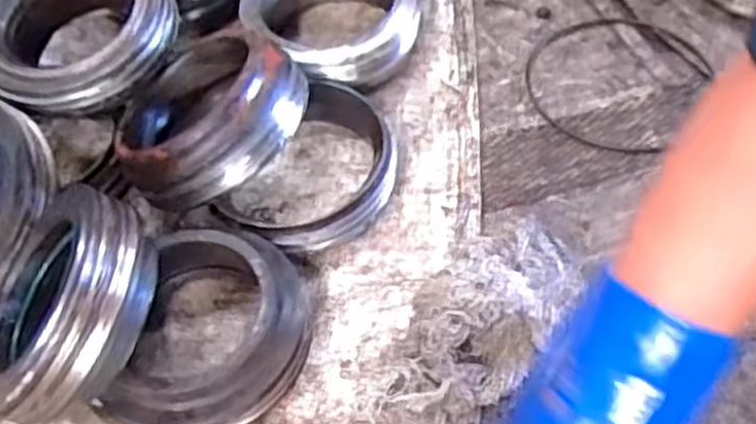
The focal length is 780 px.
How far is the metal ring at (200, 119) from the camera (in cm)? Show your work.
Edges: (138, 191), (281, 49)
Actual size ~ 15.6 cm
Size in the image = sqrt((281 - 138)**2 + (191 - 49)**2) = 202 px
Depth = focal length * actual size / size in the image = 780 * 15.6 / 202 = 60.2 cm
